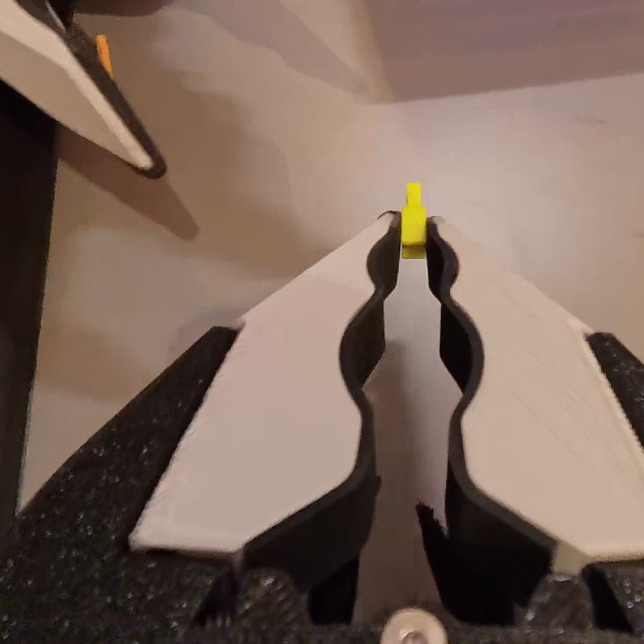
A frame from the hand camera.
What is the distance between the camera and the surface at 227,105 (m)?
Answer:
Its depth is about 0.212 m.
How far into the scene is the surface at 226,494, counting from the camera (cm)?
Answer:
The camera is 7.3 cm from the surface at 226,494.
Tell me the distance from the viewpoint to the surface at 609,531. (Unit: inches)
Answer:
Roughly 2.4 in.
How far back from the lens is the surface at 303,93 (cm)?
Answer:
Somewhere near 21.3 cm.
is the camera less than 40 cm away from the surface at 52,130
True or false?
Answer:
true
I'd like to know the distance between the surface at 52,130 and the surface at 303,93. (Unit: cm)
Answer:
Roughly 8.6 cm in a straight line.
